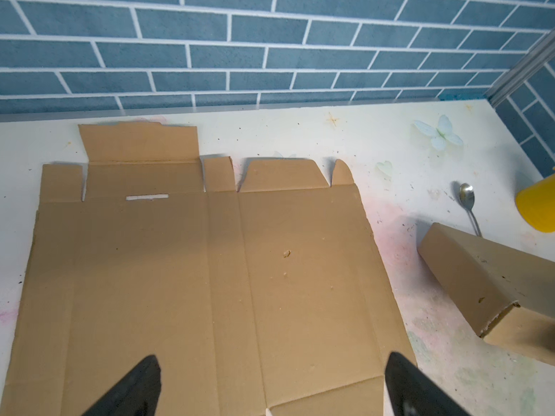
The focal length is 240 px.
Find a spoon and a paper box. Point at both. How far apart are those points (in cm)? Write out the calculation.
Spoon: pixel (468, 202), depth ≈ 45.7 cm
Paper box: pixel (226, 269), depth ≈ 32.9 cm
Offset in the image plane ≈ 44.7 cm
Depth offset = 45.7 - 32.9 = 12.8 cm
Total distance = √(offset in the image plane² + depth offset²) = √(44.7² + 12.8²) = 46.5 cm
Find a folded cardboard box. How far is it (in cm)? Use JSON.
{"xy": [487, 273], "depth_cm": 27.4}
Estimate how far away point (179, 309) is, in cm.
29.9
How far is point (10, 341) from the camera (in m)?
0.26
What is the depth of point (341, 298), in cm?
34.2
